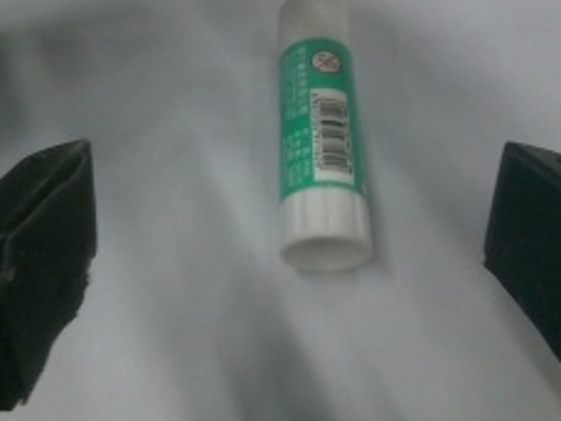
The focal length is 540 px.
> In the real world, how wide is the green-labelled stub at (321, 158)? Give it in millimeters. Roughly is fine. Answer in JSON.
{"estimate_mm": 22}
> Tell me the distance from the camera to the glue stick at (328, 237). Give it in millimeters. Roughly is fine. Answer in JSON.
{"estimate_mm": 140}
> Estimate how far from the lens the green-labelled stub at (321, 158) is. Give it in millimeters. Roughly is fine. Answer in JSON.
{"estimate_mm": 149}
